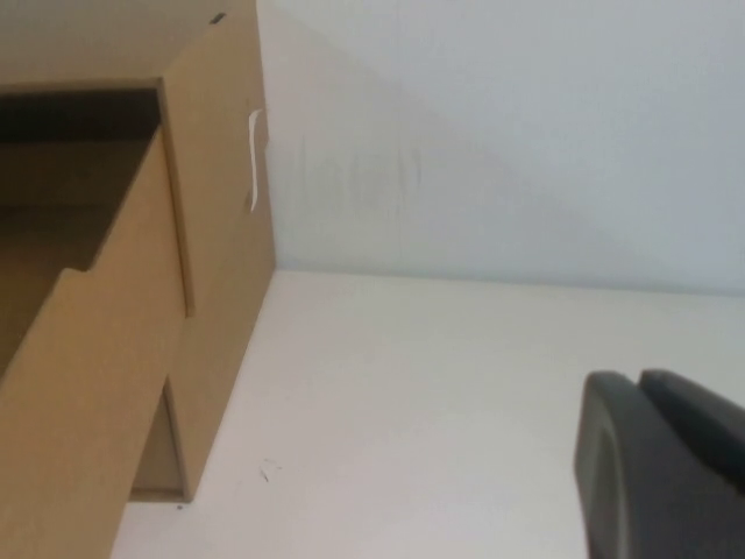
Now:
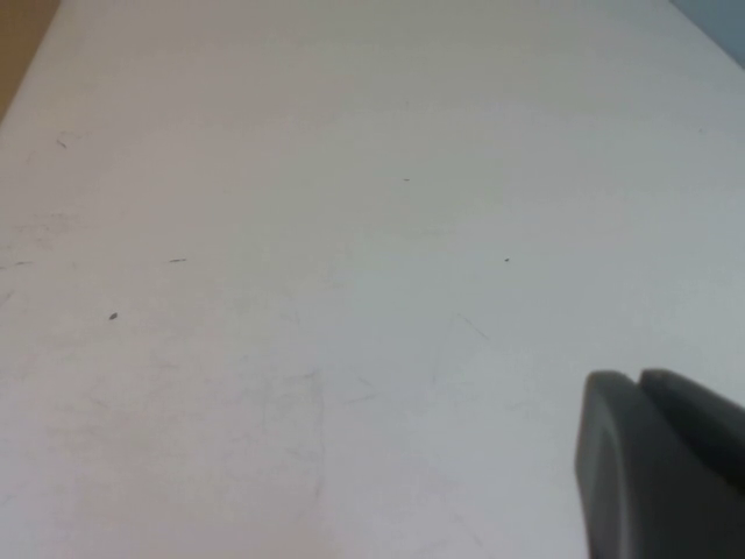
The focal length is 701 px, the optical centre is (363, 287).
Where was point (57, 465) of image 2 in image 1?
out of view
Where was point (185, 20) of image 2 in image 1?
[380, 323]
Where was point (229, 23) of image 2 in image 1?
[420, 332]
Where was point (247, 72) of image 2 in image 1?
[435, 401]
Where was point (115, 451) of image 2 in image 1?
out of view
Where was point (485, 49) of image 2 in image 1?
hidden
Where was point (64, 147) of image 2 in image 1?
[272, 479]
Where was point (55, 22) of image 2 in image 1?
[269, 312]
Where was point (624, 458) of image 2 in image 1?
on the gripper
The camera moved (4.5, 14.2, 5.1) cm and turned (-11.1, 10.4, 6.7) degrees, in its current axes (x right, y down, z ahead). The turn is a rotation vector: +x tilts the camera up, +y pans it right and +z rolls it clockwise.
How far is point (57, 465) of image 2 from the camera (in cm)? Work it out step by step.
Match in image 1: out of view, so can't triangulate
Depth by eye ~ 27.2 cm
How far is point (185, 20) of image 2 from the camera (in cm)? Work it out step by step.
Match in image 1: (380, 323)
Lens distortion: small
Without the rotation = (380, 323) rotated by (11.1, -10.4, -6.7) degrees = (247, 191)
Parallax in y = 191 - 20 = 171 px
Pixels from centre = 191 - 287 = -96 px
Depth = (focal length * move down - pixels from centre * move ahead) / parallax = (701 * 14.2 - (-96) * 5.1) / 171 = (9954.2 - (-489.6)) / 171 = 10443.8 / 171 = 61.1 cm
